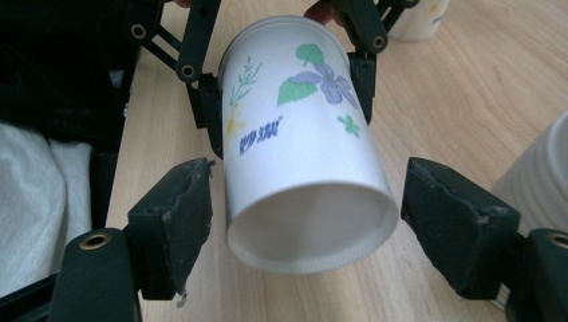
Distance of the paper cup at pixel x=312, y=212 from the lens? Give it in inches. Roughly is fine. 3 inches
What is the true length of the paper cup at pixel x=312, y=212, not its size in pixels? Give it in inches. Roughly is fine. 4 inches
